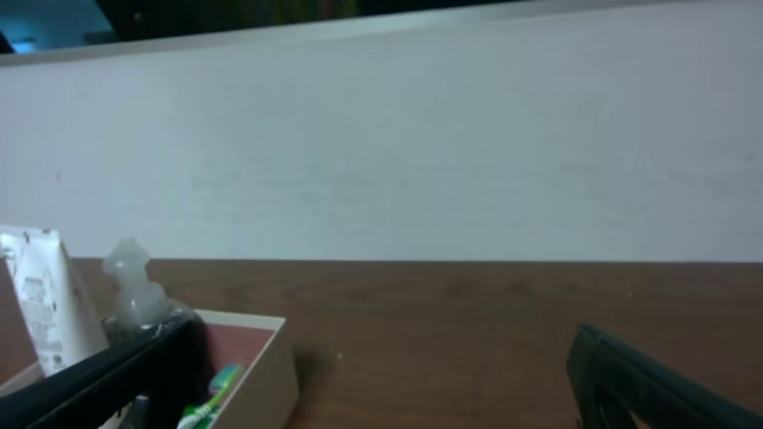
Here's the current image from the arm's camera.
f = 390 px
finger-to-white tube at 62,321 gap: 30.9 centimetres
